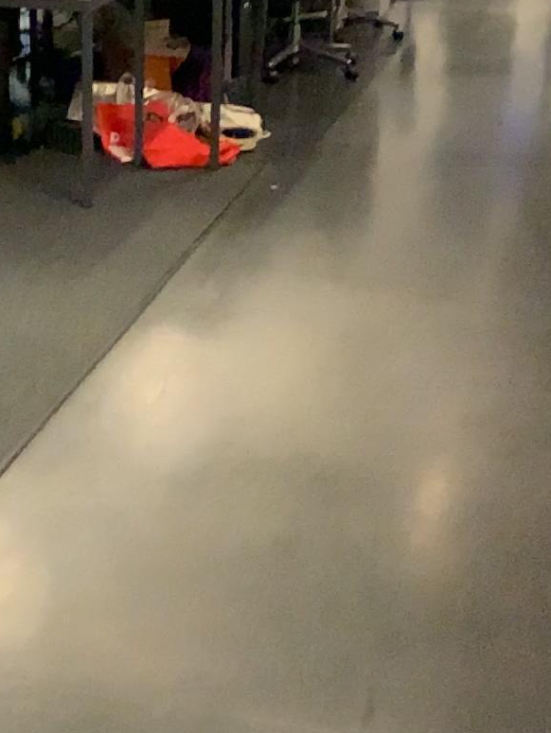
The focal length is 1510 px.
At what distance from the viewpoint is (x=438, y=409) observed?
3613 millimetres

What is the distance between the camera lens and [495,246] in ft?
15.6

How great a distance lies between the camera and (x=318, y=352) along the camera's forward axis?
12.9 feet

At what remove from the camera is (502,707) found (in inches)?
99.5

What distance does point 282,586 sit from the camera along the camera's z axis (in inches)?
112

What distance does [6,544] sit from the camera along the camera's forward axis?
294 centimetres

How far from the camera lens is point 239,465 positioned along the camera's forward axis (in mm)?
3298
